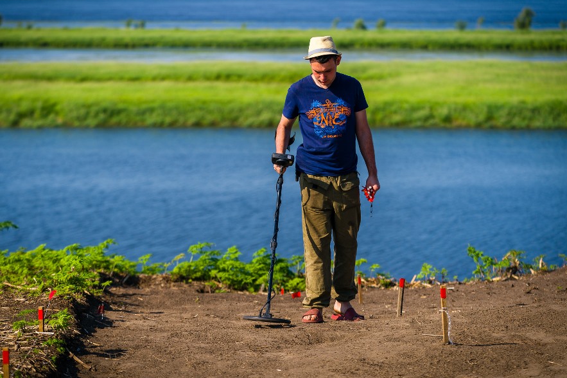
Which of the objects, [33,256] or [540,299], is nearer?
[540,299]

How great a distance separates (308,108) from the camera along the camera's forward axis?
256 inches

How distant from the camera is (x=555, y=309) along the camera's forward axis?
21.4 feet

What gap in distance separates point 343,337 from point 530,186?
15313 mm

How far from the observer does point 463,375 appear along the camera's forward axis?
5338 mm

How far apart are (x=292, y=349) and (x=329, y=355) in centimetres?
36

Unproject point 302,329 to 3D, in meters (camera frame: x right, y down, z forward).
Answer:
(0.15, 1.14, 6.49)

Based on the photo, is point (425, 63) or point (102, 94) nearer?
point (102, 94)

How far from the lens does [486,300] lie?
7538mm

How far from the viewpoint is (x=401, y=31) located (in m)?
74.6

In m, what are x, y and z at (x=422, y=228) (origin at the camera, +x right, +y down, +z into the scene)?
(2.79, 0.79, 16.07)

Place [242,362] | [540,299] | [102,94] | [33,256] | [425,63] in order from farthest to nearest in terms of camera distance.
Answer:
[425,63] → [102,94] → [33,256] → [540,299] → [242,362]

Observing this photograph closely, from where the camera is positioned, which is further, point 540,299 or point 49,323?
point 540,299

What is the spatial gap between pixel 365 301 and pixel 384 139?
19.4m

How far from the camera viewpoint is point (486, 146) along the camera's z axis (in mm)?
25734

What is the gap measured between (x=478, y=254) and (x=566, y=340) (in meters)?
3.11

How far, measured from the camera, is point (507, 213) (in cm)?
1742

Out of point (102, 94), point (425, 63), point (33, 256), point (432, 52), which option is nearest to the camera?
point (33, 256)

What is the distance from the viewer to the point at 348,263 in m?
6.70

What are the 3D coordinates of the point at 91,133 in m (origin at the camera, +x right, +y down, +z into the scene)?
(-7.24, -2.09, 29.96)

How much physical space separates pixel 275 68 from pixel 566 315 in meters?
37.6

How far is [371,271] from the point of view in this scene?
37.8ft

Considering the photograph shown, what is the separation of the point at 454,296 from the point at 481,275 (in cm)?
123
